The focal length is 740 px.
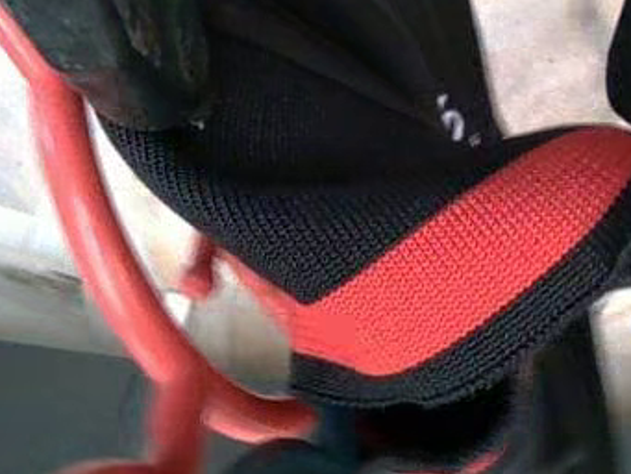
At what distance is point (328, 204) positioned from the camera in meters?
0.09

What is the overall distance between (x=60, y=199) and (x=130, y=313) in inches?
0.73

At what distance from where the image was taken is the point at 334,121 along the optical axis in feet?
0.34

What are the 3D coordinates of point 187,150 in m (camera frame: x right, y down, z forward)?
(-0.017, -0.012, 0.098)

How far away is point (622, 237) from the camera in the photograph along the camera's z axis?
7.7 cm

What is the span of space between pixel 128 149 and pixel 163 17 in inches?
0.99

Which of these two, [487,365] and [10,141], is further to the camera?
[10,141]

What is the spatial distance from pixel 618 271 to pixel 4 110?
1.03 meters

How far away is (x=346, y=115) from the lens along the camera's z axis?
0.349 feet

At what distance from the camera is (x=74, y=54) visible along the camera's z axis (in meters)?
0.07

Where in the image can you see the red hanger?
(97, 276)

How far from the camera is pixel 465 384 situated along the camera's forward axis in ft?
0.29

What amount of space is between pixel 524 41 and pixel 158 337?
0.82 meters

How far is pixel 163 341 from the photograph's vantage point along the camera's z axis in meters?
0.11

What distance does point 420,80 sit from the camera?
0.446 ft

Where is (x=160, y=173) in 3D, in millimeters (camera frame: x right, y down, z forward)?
(-20, -9, 99)

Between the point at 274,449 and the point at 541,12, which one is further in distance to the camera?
the point at 541,12

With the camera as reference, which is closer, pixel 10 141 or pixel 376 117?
pixel 376 117
